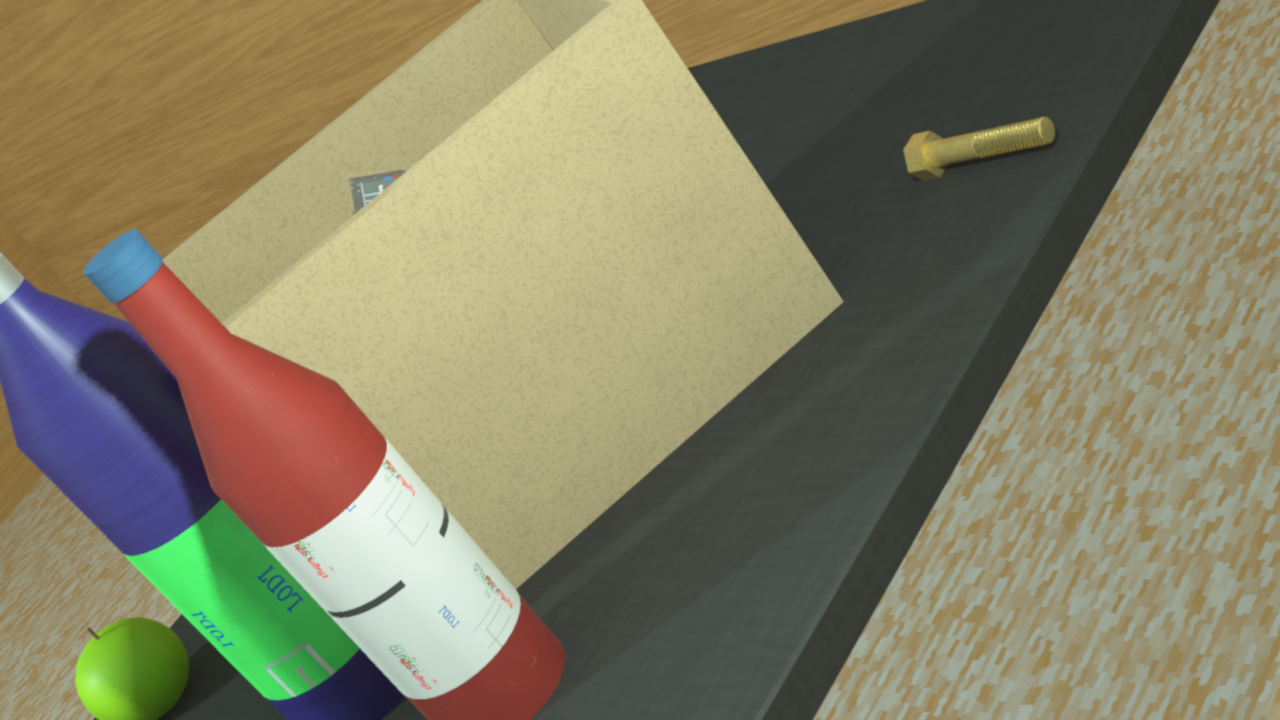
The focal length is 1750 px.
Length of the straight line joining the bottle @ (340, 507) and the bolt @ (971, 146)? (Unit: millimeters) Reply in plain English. It's about 444 mm.
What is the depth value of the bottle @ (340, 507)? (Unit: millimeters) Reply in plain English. Roughly 801 mm from the viewpoint.
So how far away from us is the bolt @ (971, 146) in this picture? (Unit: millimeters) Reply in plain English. Approximately 1026 mm.
